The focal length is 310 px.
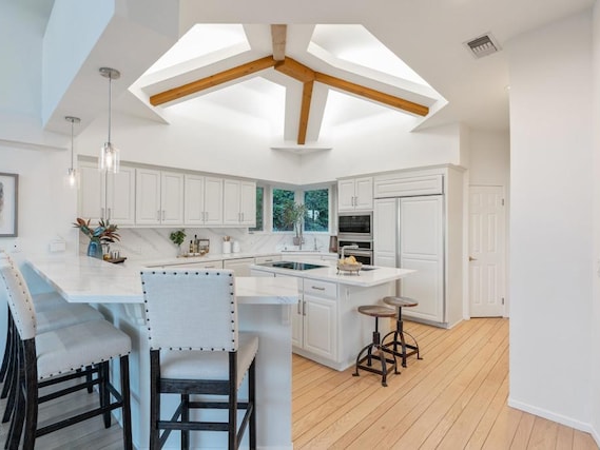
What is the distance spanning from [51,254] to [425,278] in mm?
4558

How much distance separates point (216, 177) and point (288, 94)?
171cm

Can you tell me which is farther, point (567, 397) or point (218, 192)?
point (218, 192)

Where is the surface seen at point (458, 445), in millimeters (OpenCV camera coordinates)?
(1001, 1397, 2001)

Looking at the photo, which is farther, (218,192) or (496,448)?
(218,192)

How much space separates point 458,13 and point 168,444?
3.36m

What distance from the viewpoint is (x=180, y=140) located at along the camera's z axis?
177 inches

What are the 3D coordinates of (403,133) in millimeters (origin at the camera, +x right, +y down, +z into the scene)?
(1595, -1421, 4866)

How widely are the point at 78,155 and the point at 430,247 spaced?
4615mm

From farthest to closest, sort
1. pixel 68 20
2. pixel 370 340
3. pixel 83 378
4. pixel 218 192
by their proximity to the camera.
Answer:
pixel 218 192 > pixel 370 340 > pixel 83 378 > pixel 68 20

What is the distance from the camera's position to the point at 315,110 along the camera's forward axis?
477 cm

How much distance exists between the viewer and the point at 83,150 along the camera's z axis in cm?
358

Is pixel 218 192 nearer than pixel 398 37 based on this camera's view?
No

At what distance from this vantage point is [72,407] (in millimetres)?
2317

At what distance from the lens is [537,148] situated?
2327mm

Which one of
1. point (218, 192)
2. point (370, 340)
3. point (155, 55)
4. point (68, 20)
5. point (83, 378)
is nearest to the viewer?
point (155, 55)

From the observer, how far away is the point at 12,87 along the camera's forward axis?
2.93 meters

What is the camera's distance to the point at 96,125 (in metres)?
3.69

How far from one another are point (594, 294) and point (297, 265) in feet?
8.54

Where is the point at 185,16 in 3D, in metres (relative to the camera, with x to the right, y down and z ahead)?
(-0.82, -1.48, 2.19)

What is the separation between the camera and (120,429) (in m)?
2.08

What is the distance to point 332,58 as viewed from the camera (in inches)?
141

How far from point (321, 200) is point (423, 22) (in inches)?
172
